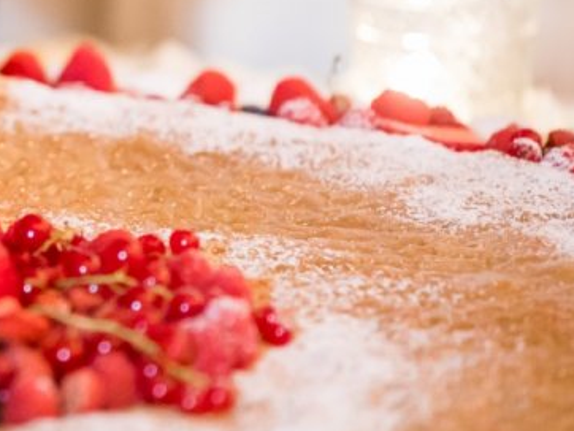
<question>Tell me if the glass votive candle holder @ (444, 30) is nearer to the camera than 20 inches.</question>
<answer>no</answer>
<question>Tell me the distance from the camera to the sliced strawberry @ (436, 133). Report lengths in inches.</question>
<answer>31.3 inches</answer>
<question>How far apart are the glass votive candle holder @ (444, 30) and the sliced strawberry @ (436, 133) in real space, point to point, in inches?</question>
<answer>4.6 inches</answer>
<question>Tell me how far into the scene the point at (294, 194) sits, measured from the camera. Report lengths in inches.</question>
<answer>29.7 inches</answer>
